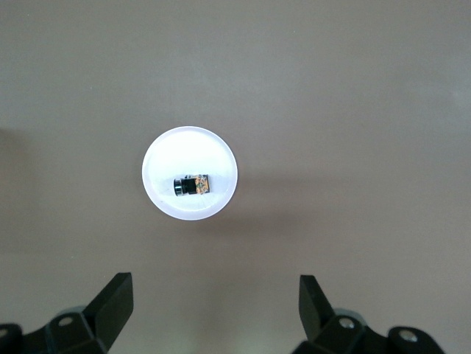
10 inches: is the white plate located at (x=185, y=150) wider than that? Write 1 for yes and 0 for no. 0
